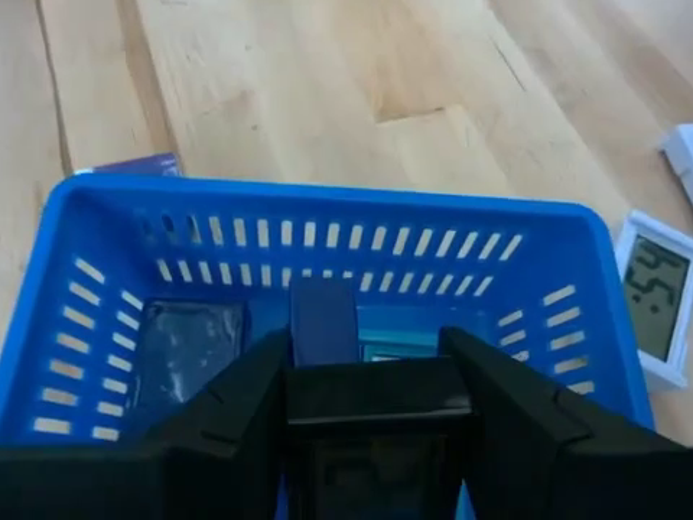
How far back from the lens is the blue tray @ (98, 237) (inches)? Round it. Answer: 5
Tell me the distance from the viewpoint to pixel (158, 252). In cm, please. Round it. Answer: 14
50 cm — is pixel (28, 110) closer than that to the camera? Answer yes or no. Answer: Yes
